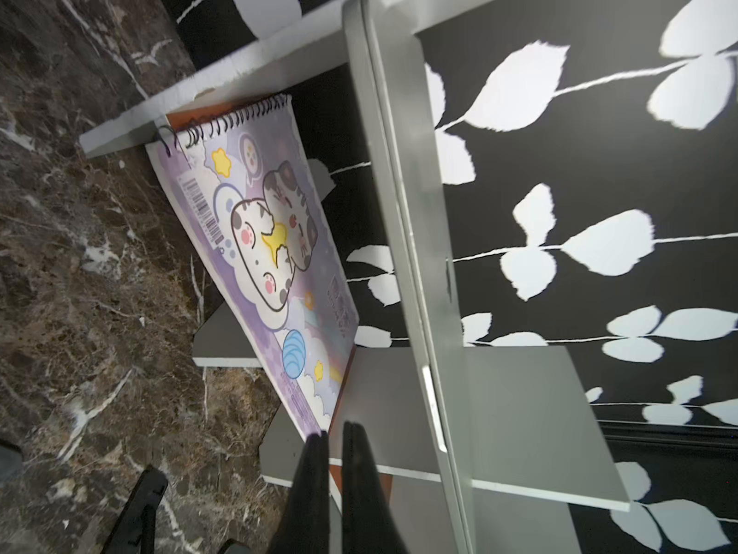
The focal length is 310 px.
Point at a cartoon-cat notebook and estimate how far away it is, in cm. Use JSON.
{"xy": [231, 171], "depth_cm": 22.8}
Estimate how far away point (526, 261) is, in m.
0.481
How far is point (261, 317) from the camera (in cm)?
23.9
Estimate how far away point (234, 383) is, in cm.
38.2
